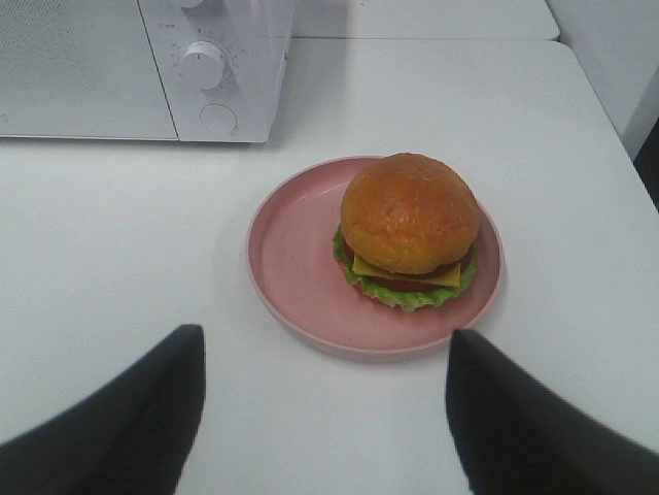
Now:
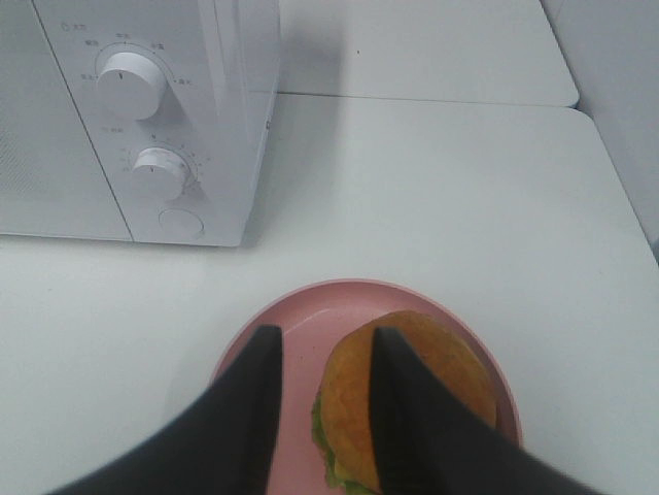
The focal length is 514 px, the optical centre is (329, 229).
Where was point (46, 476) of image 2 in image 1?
[119, 301]
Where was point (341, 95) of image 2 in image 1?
[349, 37]
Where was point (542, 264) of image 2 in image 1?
[525, 150]
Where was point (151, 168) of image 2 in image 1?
[198, 55]
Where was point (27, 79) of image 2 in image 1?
out of view
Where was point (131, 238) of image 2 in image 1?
[176, 137]
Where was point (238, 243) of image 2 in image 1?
[266, 139]
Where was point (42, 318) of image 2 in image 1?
[106, 200]
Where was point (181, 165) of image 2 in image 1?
[221, 56]
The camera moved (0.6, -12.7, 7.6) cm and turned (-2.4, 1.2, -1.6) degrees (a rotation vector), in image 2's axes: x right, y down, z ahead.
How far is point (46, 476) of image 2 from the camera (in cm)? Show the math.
Match in image 1: (119, 301)
Lens distortion: small
Corrected for the turn = (119, 301) rotated by (2.4, -1.2, 1.6) degrees = (106, 274)
Parallax in y = 274 - 476 = -202 px
Pixels from centre = 274 - 229 = 45 px
Depth = (focal length * move down - pixels from centre * move ahead) / parallax = (514 * (-12.7) - 45 * 7.6) / (-202) = (-6527.8 - 342) / (-202) = -6869.8 / (-202) = 34.0 cm
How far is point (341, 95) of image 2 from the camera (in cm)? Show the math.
Match in image 1: (349, 37)
Lens distortion: small
Corrected for the turn = (349, 37) rotated by (2.4, -1.2, 1.6) degrees = (344, 13)
Parallax in y = 13 - 95 = -82 px
Pixels from centre = 13 - 229 = -216 px
Depth = (focal length * move down - pixels from centre * move ahead) / parallax = (514 * (-12.7) - (-216) * 7.6) / (-82) = (-6527.8 - (-1641.6)) / (-82) = -4886.2 / (-82) = 59.6 cm
